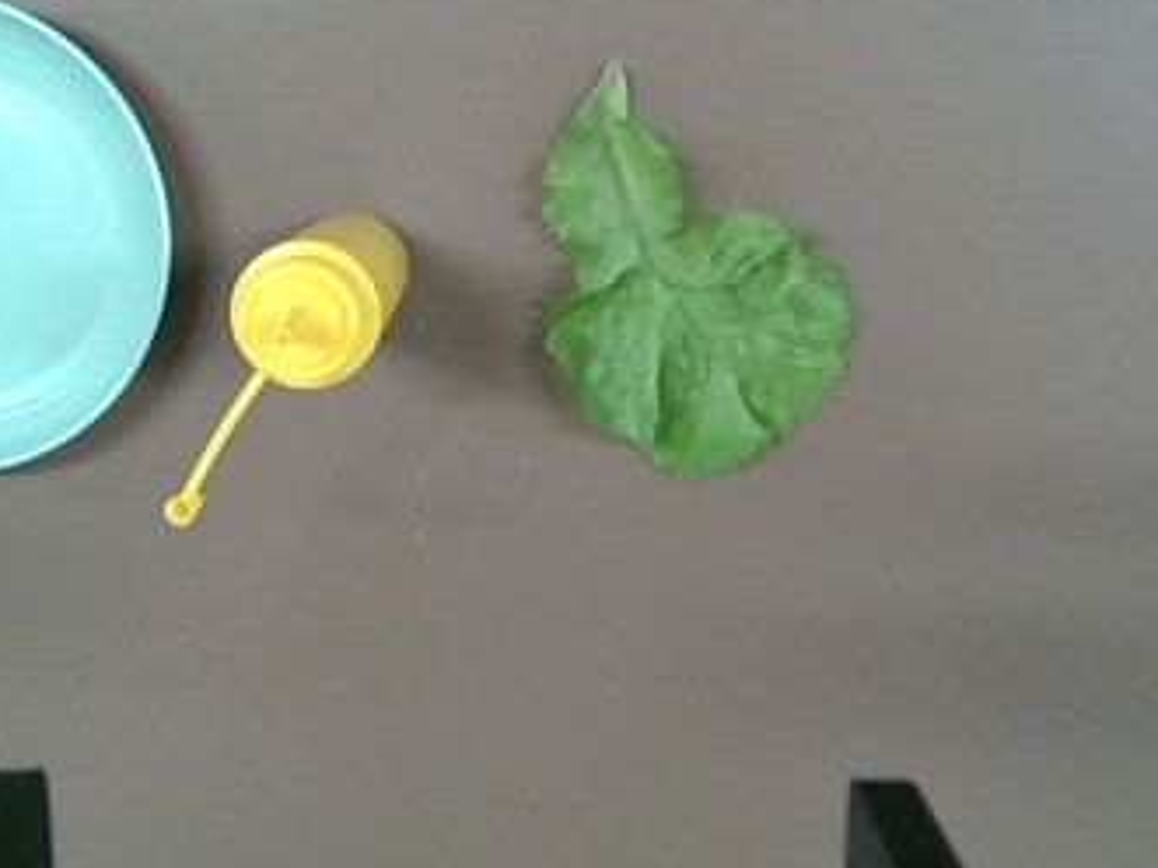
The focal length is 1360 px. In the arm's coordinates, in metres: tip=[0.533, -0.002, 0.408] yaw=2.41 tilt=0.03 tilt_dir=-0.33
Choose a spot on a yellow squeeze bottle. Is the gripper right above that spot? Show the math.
Yellow squeeze bottle: pixel (313, 295)
Where the gripper would land: (543, 334)
Gap right in the image ≈ -0.067 m
Gap up in the image ≈ 0.034 m
Image right, in the arm's axes = (cos(yaw), sin(yaw)) = (cos(2.41), sin(2.41)) = (-0.744, 0.668)
Image up, in the arm's axes = (-sin(yaw), cos(yaw)) = (-0.668, -0.744)
Move = gap right * image right + gap up * image up = -0.067 * (-0.744, 0.668) + 0.034 * (-0.668, -0.744) = (0.027, -0.070) m
Goal = tip + move = (0.533, -0.002) + (0.027, -0.070) = (0.560, -0.072) m
Distance to move = sqrt(0.027^2 + (-0.070)^2) = 0.075 m
Lined up (within 0.02 m)? 0.075 >= 0.02, so no
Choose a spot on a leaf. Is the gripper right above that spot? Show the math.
Leaf: pixel (701, 330)
Where the gripper would land: (543, 334)
Gap right in the image ≈ 0.065 m
Gap up in the image ≈ 0.002 m
Image right, in the arm's axes = (cos(yaw), sin(yaw)) = (cos(2.41), sin(2.41)) = (-0.744, 0.668)
Image up, in the arm's axes = (-sin(yaw), cos(yaw)) = (-0.668, -0.744)
Move = gap right * image right + gap up * image up = 0.065 * (-0.744, 0.668) + 0.002 * (-0.668, -0.744) = (-0.050, 0.042) m
Goal = tip + move = (0.533, -0.002) + (-0.050, 0.042) = (0.483, 0.040) m
Distance to move = sqrt((-0.050)^2 + 0.042^2) = 0.065 m
Lined up (within 0.02 m)? 0.065 >= 0.02, so no
